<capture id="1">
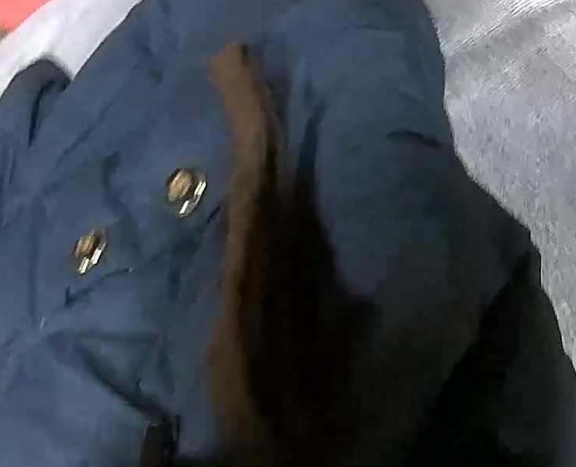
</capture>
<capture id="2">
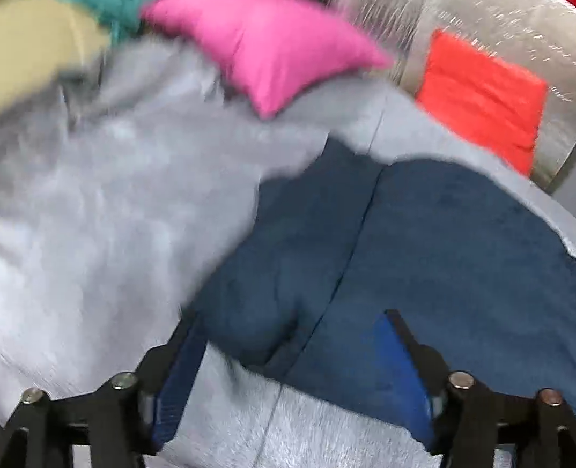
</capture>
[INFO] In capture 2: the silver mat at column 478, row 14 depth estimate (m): 0.709
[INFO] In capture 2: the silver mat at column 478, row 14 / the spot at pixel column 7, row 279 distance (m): 1.197
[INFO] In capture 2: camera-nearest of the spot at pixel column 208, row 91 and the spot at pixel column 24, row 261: spot at pixel column 24, row 261
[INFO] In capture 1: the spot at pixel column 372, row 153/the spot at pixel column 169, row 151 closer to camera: spot at pixel column 372, row 153
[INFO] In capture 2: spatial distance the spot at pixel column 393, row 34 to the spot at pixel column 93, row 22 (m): 0.854
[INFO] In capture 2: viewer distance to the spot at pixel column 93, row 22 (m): 0.461
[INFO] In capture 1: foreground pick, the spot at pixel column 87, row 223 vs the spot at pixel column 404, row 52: spot at pixel column 404, row 52
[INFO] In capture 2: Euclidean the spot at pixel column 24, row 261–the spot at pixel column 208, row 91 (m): 0.437
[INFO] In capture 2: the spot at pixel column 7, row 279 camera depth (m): 0.208
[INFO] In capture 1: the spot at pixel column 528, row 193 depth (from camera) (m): 0.132
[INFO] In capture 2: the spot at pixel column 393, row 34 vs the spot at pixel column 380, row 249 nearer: spot at pixel column 380, row 249
